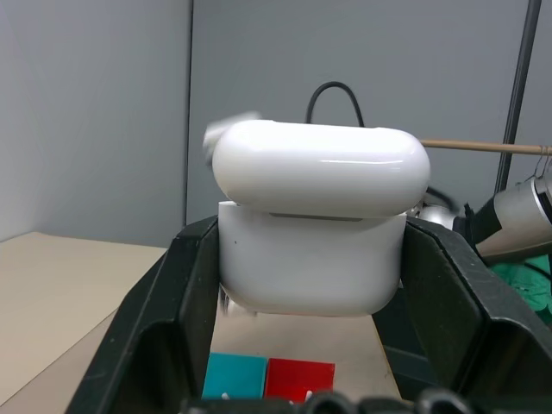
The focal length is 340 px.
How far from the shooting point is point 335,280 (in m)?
0.089

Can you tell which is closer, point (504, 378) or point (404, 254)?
point (504, 378)

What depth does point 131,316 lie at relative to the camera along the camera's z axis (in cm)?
6.3

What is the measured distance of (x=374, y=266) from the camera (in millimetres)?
88

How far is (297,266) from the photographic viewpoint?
88 mm

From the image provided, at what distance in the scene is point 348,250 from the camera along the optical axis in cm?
8.7

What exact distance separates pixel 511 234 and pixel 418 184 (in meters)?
0.285

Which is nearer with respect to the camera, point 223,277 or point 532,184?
point 223,277

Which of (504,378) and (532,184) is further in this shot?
(532,184)

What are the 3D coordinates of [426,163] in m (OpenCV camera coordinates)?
(0.034, -0.010, 0.077)

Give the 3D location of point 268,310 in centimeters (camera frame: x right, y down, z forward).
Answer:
(-0.2, 2.8, 9.3)

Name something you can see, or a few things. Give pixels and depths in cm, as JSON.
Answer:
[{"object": "white case", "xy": [312, 228], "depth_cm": 8.7}]

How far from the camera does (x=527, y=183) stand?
11.80 inches

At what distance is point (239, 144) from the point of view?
0.248 feet

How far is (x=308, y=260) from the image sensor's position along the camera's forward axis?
0.088 m

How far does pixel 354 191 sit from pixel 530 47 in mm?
1229

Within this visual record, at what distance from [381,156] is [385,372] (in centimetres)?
32.5

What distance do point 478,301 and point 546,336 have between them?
0.011 m
